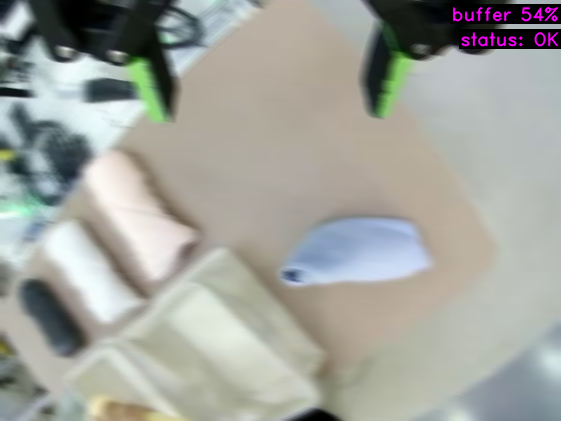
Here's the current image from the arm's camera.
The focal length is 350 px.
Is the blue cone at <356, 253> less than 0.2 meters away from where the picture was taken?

No

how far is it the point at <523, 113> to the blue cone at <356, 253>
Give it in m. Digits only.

1.33

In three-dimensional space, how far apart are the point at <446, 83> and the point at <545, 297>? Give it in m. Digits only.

1.13

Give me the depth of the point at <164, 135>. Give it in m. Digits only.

0.58

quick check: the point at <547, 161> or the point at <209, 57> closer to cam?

point at <209, 57>

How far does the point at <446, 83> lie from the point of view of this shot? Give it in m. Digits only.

1.27

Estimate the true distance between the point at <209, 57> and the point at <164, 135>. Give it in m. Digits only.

0.16

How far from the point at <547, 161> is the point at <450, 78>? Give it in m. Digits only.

0.60

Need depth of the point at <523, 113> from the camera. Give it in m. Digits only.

1.23

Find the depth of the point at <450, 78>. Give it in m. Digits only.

1.27

